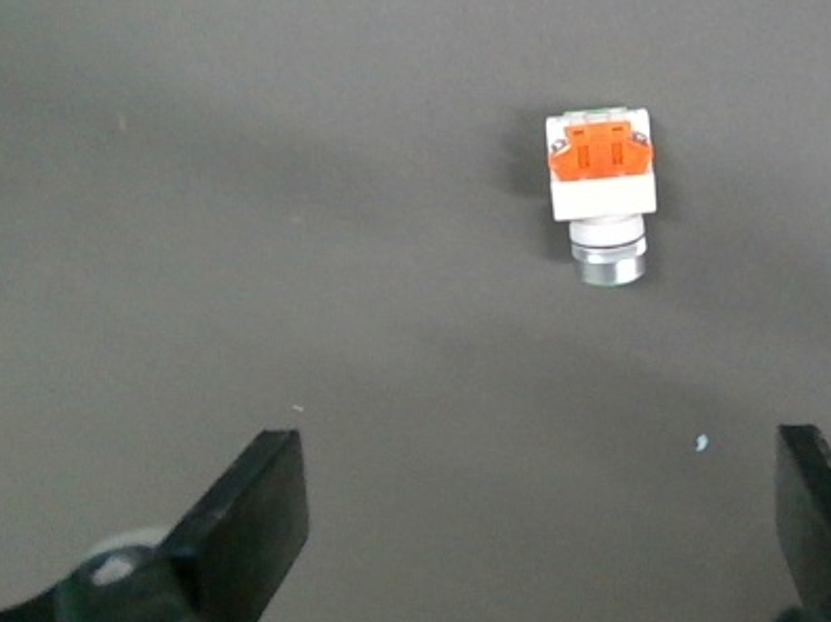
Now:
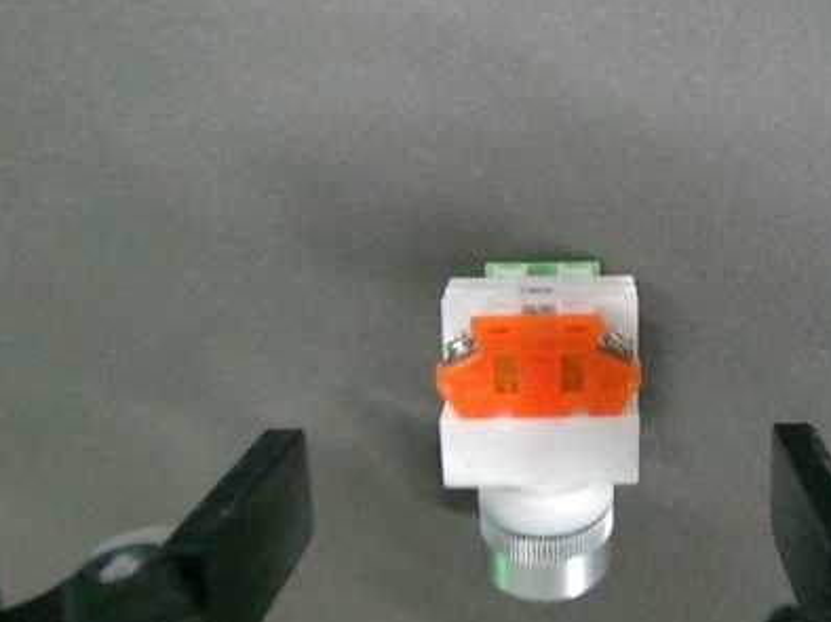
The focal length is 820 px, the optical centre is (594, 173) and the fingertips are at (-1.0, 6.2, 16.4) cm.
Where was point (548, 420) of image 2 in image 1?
[606, 180]
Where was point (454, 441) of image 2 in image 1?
[558, 194]
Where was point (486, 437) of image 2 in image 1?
[575, 191]
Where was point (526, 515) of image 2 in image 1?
[596, 236]
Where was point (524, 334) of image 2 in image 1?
[590, 133]
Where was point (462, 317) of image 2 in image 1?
[558, 130]
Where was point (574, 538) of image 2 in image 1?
[623, 248]
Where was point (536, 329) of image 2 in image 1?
[597, 130]
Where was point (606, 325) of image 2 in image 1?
[632, 127]
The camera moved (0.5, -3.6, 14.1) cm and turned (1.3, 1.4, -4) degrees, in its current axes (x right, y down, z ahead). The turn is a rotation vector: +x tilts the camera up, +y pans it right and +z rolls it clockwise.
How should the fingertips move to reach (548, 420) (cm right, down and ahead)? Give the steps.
Same point in image 1: (606, 180)
Lens distortion: small
Corrected for the turn = (606, 180) rotated by (-1.3, -1.4, 4) degrees = (585, 199)
Parallax in y = 199 − 420 = -221 px
Pixels from centre = 199 − 173 = 26 px
Depth = (focal length × move down − pixels from centre × move ahead) ÷ parallax = (820 × (-3.6) − 26 × 14.1) ÷ (-221) = (-2952 − 366.6) ÷ (-221) = -3318.6 ÷ (-221) = 15.0 cm
Right of the camera = (x − centre x) × depth ÷ focal length = (548 − 594) × 15.0 ÷ 820 = -0.8 cm
Down from the camera = (y − centre y) × depth ÷ focal length = (420 − 173) × 15.0 ÷ 820 = 4.5 cm
From the fingertips = (right, down, depth) − fingertips = (-0.8, 4.5, 15.0) − (-1.0, 6.2, 16.4) = (0.2, -1.7, -1.4) cm
If I closed now, would that point be between the fingertips? no
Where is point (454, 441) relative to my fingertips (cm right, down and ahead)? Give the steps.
Same point in image 1: (558, 194)
Lens distortion: small
Corrected for the turn = (558, 194) rotated by (-1.3, -1.4, 4) degrees = (536, 209)
Parallax in y = 209 − 441 = -232 px
Pixels from centre = 209 − 173 = 36 px
Depth = (focal length × move down − pixels from centre × move ahead) ÷ parallax = (820 × (-3.6) − 36 × 14.1) ÷ (-232) = (-2952 − 507.6) ÷ (-232) = -3459.6 ÷ (-232) = 14.9 cm
Right of the camera = (x − centre x) × depth ÷ focal length = (454 − 594) × 14.9 ÷ 820 = -2.5 cm
Down from the camera = (y − centre y) × depth ÷ focal length = (441 − 173) × 14.9 ÷ 820 = 4.9 cm
From the fingertips = (right, down, depth) − fingertips = (-2.5, 4.9, 14.9) − (-1.0, 6.2, 16.4) = (-1.5, -1.3, -1.5) cm
If I closed now, would that point be between the fingertips? maybe
